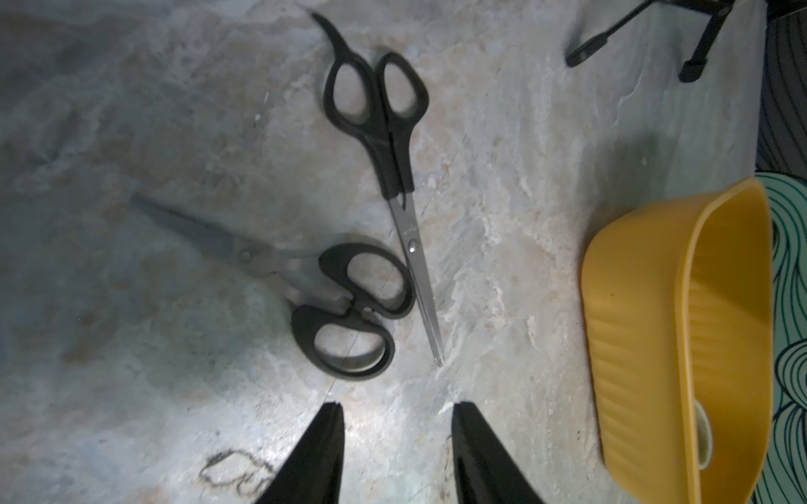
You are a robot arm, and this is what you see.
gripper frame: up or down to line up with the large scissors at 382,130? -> up
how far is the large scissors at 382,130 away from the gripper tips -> 114 mm
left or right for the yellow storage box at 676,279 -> right
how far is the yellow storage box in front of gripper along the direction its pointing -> 79 mm
